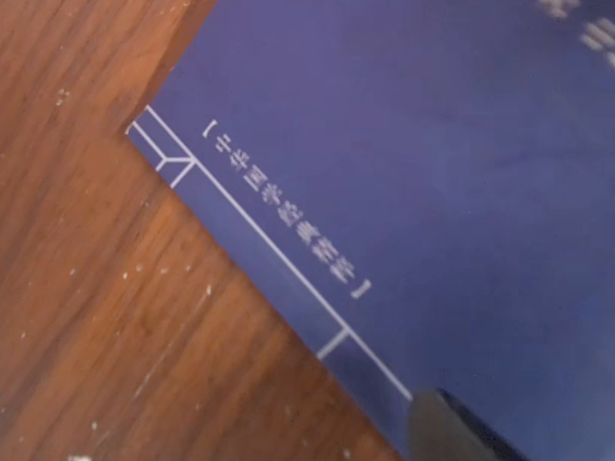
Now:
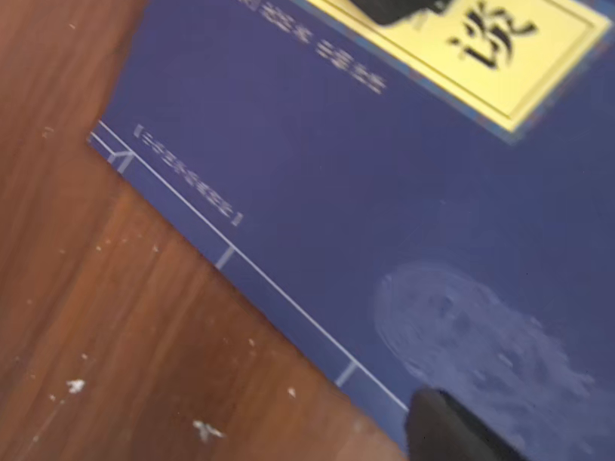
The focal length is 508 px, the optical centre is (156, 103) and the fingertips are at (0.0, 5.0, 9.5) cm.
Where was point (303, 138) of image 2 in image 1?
[523, 189]
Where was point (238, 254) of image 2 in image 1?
[356, 343]
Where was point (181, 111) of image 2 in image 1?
[291, 109]
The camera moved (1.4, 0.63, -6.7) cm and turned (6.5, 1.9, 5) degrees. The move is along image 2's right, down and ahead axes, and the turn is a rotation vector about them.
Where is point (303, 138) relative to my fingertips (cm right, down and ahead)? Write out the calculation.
Same point in image 1: (523, 189)
Lens distortion: small
Corrected for the turn = (523, 189) rotated by (-6.5, -1.9, -5) degrees = (514, 215)
Shift in x = 514 - 303 = 211 px
Pixels from centre = 514 - 156 = 358 px
Depth = (focal length · move right - pixels from centre · move ahead) / shift = (508 · 1.4 - 358 · (-6.7)) / 211 = (711.2 - (-2398.6)) / 211 = 3109.8 / 211 = 14.7 cm
Right of the camera = (x - centre x) · depth / focal length = (303 - 156) · 14.7 / 508 = 4.3 cm
Down from the camera = (y - centre y) · depth / focal length = (138 - 103) · 14.7 / 508 = 1.0 cm
From the fingertips = (right, down, depth) - fingertips = (4.3, 1.0, 14.7) - (0.0, 5.0, 9.5) = (4.3, -4.0, 5.2) cm
Would the fingertips close on that exact spot? no
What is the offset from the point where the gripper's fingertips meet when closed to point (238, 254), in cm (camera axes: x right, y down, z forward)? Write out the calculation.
Same point in image 1: (356, 343)
Lens distortion: small
Corrected for the turn = (356, 343) rotated by (-6.5, -1.9, -5) degrees = (372, 395)
Shift in y = 395 - 254 = 141 px
Pixels from centre = 395 - 103 = 292 px
Depth = (focal length · move down - pixels from centre · move ahead) / shift = (508 · 0.63 - 292 · (-6.7)) / 141 = (320.04 - (-1956.4)) / 141 = 2276.44 / 141 = 16.1 cm
Right of the camera ≈ 2.6 cm
Down from the camera ≈ 4.5 cm
From the fingertips = (right, down, depth) - fingertips = (2.6, 4.5, 16.1) - (0.0, 5.0, 9.5) = (2.6, -0.5, 6.6) cm
Would the fingertips close on that exact spot? no
